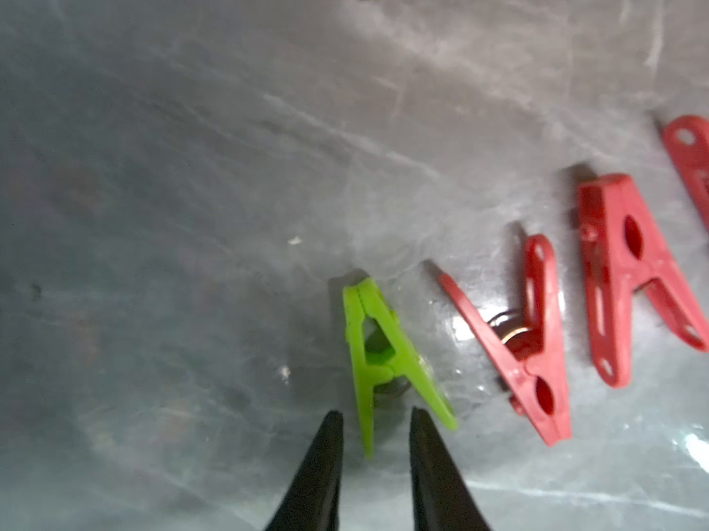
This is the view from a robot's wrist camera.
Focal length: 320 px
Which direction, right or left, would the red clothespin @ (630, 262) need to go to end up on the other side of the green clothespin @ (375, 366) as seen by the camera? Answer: Left
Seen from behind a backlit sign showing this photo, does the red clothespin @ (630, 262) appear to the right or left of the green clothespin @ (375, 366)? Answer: Left
